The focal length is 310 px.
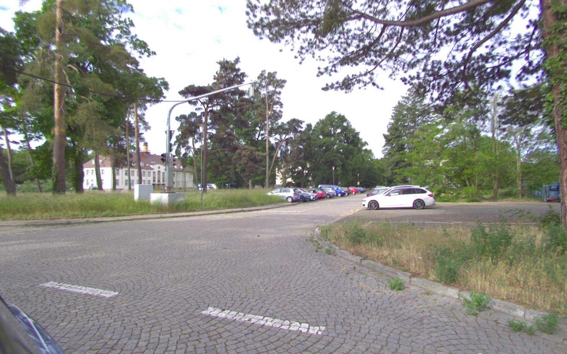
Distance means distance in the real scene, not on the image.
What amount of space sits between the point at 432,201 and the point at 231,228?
13.9 m

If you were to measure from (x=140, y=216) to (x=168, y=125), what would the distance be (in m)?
5.72

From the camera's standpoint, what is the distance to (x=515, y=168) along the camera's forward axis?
89.4 feet

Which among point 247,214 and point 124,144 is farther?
point 124,144

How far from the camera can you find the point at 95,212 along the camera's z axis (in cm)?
1592

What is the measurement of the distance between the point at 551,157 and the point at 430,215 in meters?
15.0

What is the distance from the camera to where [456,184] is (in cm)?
2721

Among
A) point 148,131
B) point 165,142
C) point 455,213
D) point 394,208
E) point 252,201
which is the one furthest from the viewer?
point 148,131

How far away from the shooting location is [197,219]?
15858 mm

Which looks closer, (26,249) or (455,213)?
(26,249)

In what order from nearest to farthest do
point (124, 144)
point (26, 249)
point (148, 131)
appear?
point (26, 249)
point (148, 131)
point (124, 144)

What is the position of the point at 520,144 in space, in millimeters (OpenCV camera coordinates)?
(20174, -2671, 26610)

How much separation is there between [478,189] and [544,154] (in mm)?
5665

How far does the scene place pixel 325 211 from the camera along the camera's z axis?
68.7ft

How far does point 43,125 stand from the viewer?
21.4m

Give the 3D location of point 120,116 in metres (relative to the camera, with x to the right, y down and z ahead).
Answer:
(-15.34, -5.53, 29.14)

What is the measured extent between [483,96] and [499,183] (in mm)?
17655

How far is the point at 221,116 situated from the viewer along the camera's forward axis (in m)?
36.4

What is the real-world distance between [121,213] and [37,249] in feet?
29.4

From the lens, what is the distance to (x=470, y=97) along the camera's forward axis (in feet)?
43.0

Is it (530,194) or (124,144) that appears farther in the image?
(124,144)

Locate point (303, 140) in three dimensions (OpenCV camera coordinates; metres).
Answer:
(5.05, -9.13, 79.33)

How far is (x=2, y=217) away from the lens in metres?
14.1
